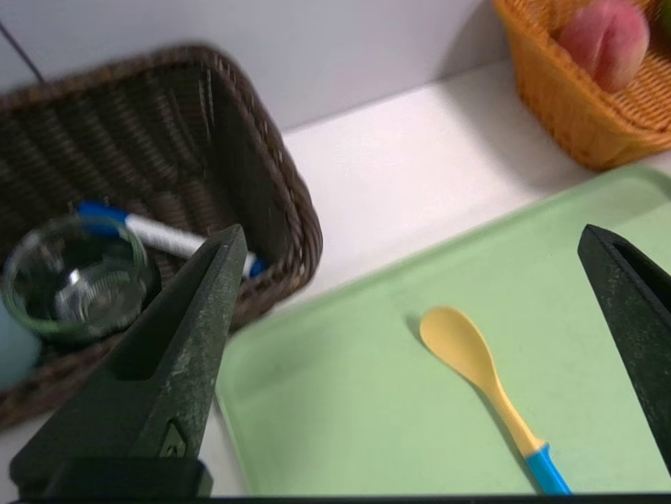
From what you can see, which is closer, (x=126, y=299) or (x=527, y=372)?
(x=527, y=372)

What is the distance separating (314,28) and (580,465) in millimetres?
342

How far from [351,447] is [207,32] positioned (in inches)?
11.14

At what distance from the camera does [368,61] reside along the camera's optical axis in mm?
375

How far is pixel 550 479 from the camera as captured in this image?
0.24 metres

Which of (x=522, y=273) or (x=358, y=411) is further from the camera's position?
(x=522, y=273)

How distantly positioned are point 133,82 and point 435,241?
0.23 metres

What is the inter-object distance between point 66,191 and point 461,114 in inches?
12.88

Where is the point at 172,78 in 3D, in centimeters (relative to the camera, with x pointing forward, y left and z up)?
(30.7, 10.7, 11.5)

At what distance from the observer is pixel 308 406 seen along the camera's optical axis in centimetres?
28.6

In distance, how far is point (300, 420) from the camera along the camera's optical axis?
0.28m

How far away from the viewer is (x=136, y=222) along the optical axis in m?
0.33

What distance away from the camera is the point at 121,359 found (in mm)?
79

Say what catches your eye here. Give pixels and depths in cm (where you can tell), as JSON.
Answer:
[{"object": "marker", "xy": [155, 234], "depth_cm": 32.9}, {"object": "dark brown basket", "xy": [281, 203], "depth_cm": 25.2}, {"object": "glass jar", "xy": [75, 276]}, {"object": "spoon", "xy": [458, 343], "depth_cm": 28.5}]

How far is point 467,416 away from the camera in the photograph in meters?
0.28

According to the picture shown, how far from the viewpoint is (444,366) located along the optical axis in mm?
292

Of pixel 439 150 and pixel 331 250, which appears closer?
pixel 331 250

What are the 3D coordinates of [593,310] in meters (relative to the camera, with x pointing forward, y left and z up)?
(0.302, -0.182, -0.041)
